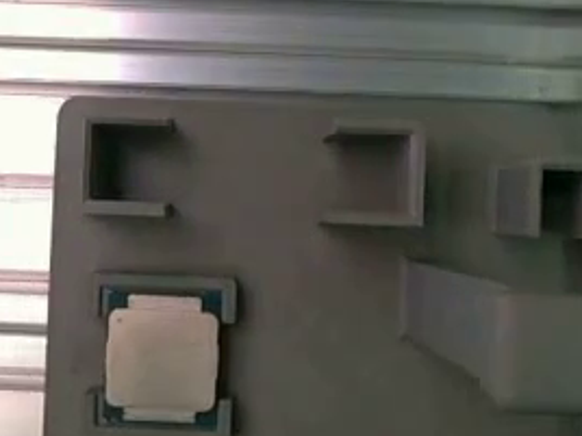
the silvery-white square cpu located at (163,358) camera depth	13 inches
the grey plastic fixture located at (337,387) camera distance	14 inches
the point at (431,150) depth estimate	14 inches
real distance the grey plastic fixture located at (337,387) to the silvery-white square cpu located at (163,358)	3 inches
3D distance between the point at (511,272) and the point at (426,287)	2 inches
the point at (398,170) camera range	13 inches
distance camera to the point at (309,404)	14 inches
